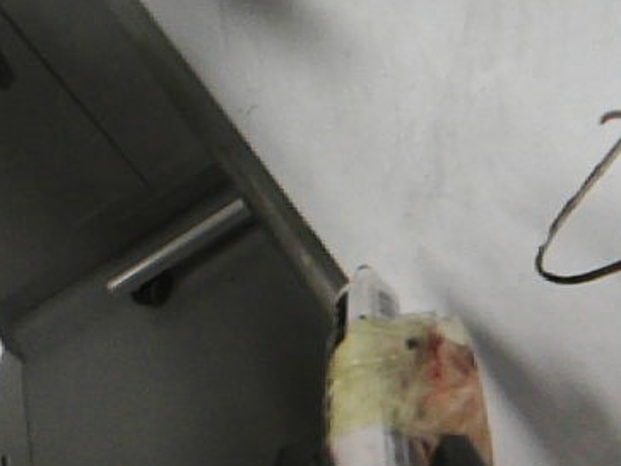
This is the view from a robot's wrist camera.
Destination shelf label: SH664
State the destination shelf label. SH664
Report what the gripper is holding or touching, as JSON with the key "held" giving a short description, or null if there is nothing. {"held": "a crinkly wrapped item with yellowish and reddish-orange colours"}
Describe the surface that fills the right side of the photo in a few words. a plain whitish surface
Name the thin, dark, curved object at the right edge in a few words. a piece of bent wire or cord
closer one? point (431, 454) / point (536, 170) point (431, 454)
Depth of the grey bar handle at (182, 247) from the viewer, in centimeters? 144.7
